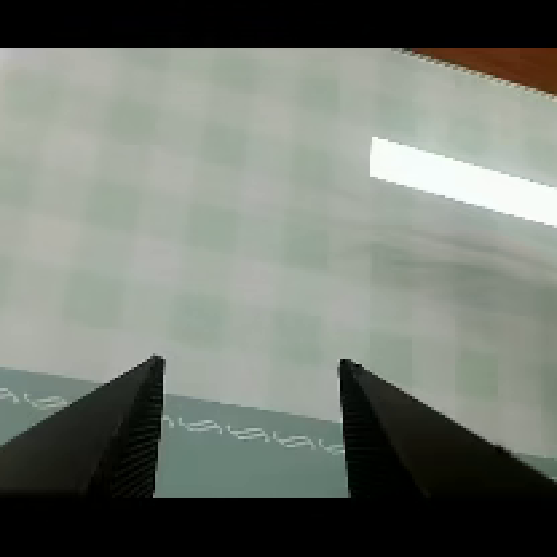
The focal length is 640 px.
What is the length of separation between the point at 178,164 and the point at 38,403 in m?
0.21

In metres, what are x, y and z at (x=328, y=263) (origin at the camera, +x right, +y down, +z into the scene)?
(0.040, -0.012, 0.522)

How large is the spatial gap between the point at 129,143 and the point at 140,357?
0.18 m

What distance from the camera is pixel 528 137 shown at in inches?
25.45

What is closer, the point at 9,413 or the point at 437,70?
the point at 9,413

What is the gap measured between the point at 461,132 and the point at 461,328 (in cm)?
20.3

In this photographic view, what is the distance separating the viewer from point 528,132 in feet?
2.13

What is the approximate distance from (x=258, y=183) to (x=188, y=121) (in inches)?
3.10

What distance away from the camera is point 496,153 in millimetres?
623

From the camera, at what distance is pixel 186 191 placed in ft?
1.68

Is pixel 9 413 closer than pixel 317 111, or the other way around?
pixel 9 413

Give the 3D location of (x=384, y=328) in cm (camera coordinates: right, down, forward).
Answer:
(8.4, 3.9, 51.4)

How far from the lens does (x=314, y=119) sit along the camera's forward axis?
57.6 centimetres

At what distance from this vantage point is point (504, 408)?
0.52 meters

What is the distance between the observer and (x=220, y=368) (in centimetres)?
46.4

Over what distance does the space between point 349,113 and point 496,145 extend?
15.3 centimetres

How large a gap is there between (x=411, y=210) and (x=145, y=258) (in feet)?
0.78

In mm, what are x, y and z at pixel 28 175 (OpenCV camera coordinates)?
(-188, -78, 480)

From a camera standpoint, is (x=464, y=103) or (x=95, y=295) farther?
(x=464, y=103)

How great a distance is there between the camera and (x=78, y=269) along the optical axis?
0.46 meters

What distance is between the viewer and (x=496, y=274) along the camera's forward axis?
1.855 ft
